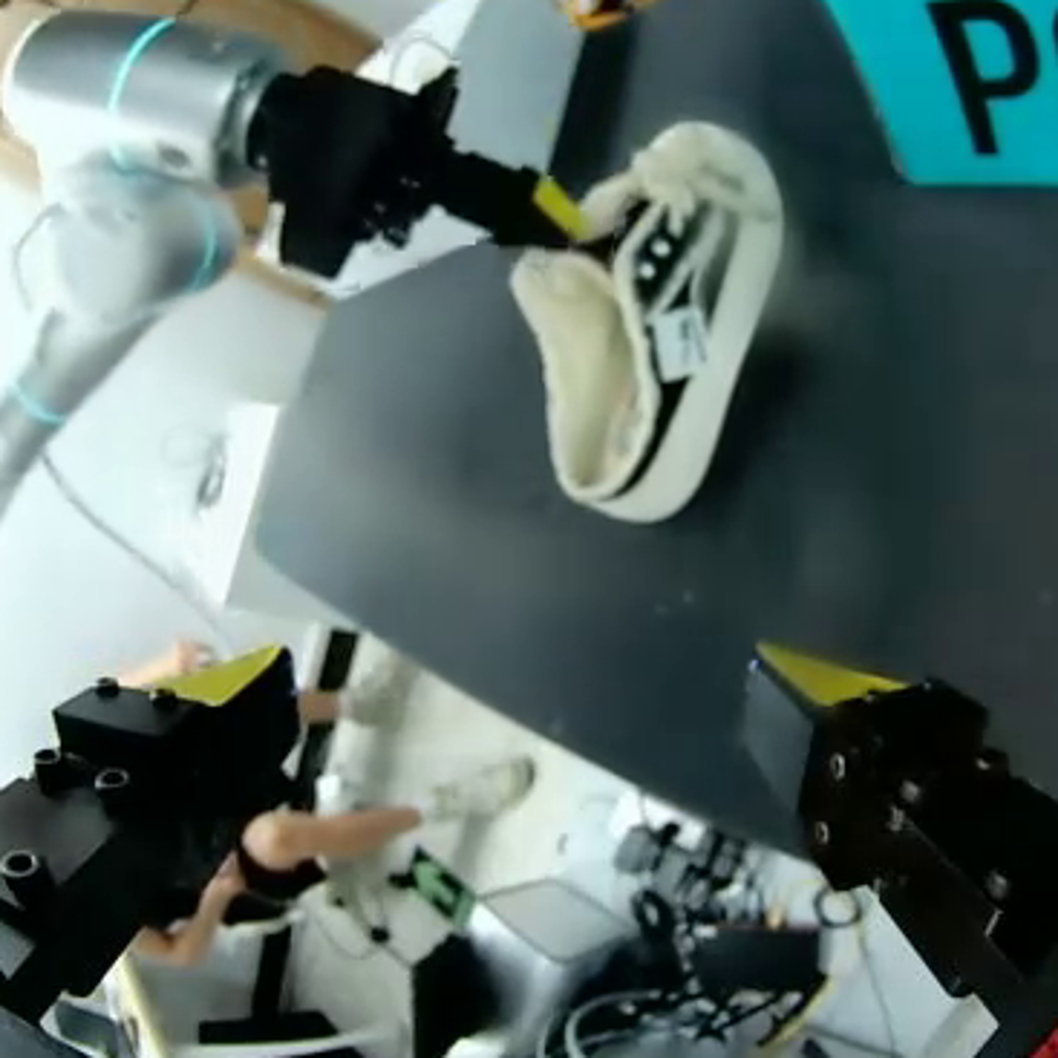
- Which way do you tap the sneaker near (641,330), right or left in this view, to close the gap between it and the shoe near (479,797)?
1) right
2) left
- 2
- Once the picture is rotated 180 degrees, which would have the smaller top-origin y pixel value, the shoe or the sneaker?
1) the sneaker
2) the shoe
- 2
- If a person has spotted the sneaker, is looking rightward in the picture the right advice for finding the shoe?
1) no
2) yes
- 1
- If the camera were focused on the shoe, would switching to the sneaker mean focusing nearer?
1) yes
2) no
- 1
